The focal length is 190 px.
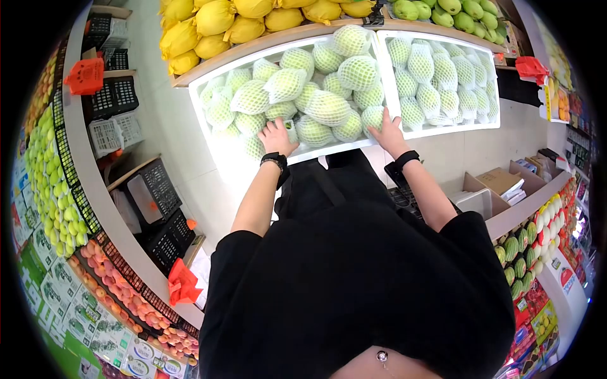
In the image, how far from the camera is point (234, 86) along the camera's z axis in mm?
426

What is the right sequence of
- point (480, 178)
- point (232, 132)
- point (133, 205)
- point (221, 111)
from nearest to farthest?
point (221, 111) → point (232, 132) → point (133, 205) → point (480, 178)

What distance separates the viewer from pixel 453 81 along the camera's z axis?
366 mm

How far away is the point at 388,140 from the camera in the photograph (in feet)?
1.36

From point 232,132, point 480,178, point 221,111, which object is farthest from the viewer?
point 480,178

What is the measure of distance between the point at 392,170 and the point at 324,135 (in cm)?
20.8

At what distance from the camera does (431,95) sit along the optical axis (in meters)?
0.41

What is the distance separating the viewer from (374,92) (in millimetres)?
443

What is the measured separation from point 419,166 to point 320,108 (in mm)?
262

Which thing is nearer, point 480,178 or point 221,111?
point 221,111

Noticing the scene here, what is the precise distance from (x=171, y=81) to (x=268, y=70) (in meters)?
0.28

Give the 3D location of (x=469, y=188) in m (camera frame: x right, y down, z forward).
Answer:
(1.488, -0.141, 1.319)

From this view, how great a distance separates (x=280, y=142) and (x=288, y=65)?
0.700 ft

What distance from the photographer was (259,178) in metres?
0.39

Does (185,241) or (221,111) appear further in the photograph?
(185,241)

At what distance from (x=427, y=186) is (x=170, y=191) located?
1.60 m

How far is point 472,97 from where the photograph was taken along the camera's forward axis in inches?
15.00

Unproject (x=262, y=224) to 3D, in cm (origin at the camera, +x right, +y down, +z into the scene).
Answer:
(-7.5, 3.3, 31.8)

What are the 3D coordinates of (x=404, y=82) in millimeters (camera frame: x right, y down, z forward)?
(283, -353, 431)

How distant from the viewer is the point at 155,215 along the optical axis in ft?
4.17

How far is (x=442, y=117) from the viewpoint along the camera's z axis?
482mm

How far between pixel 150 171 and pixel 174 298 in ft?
2.92
